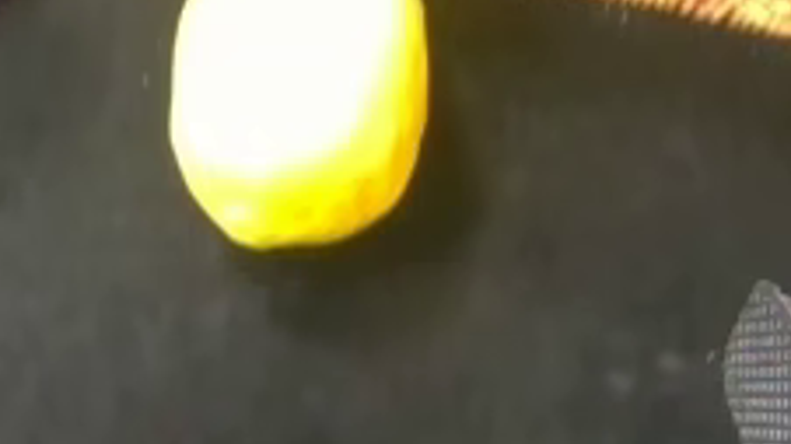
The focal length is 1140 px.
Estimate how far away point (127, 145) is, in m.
0.310
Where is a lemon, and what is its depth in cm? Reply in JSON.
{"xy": [302, 75], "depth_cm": 25.0}
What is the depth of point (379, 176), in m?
0.257
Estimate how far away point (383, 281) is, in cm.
28.4
